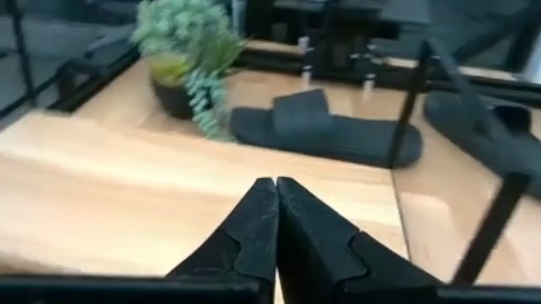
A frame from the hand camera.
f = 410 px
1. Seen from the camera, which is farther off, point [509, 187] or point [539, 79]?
point [539, 79]
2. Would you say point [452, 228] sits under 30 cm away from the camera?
Nope
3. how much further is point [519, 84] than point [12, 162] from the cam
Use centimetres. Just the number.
37.6
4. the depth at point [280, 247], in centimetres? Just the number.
8.7
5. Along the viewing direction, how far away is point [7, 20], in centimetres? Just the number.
347.5
